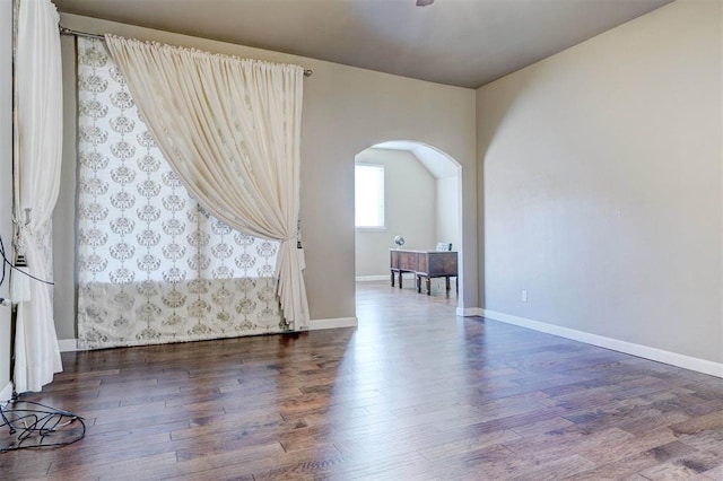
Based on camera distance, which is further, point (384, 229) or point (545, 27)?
point (384, 229)

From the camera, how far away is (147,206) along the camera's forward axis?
3939 mm

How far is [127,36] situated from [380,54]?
2.46 m

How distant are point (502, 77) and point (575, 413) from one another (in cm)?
406

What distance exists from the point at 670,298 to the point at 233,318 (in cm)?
399

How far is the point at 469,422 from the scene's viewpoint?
231 cm

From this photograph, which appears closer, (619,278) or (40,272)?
(40,272)

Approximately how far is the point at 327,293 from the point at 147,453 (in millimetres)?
2838

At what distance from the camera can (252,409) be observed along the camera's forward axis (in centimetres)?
250

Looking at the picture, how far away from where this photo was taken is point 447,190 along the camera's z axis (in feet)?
33.7

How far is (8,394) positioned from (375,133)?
13.2ft

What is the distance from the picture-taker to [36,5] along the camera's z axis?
3.00m

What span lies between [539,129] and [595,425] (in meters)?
3.32

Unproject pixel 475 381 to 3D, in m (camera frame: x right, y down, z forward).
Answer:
(0.82, 1.01, 2.98)

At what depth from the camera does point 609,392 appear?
278 centimetres

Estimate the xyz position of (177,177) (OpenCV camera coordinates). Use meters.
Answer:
(-1.77, -0.60, 4.00)

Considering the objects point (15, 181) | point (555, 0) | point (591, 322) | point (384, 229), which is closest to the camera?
point (15, 181)

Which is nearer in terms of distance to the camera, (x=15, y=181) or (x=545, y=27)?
(x=15, y=181)

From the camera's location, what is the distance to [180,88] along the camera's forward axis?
396 centimetres

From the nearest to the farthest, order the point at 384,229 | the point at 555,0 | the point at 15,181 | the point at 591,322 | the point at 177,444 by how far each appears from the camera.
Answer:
the point at 177,444
the point at 15,181
the point at 555,0
the point at 591,322
the point at 384,229

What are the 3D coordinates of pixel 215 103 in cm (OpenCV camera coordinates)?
(-144, -135, 409)

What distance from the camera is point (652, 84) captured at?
355 cm

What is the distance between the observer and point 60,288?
3670 mm
